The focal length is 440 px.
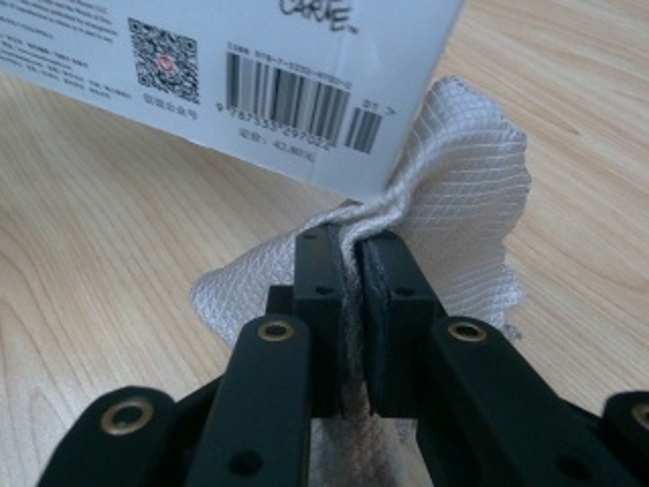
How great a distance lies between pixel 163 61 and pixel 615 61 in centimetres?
29.6

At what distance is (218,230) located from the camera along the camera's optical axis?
0.678 feet

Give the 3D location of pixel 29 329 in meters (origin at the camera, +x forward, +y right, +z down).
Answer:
(0.177, -0.124, 0.036)

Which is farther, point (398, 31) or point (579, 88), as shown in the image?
point (579, 88)

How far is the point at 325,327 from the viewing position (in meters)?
0.08

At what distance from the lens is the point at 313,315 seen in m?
0.08

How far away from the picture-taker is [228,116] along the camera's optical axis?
9.2 cm

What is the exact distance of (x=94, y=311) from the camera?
182 mm

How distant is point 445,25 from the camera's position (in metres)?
0.07

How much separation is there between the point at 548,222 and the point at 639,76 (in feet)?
0.45

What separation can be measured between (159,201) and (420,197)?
151mm

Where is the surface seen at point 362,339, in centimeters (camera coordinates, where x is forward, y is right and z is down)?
(8.9, 0.7, 1.9)

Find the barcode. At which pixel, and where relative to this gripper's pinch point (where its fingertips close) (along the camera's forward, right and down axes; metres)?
[303, 102], offset (-0.026, -0.007, -0.036)

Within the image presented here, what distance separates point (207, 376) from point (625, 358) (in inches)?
6.29

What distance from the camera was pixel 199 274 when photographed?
0.19 metres

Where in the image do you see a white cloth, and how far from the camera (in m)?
[471, 193], 0.119 m

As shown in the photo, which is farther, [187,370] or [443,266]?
[187,370]

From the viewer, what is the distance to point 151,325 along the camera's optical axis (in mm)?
179

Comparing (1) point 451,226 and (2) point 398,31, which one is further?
(1) point 451,226
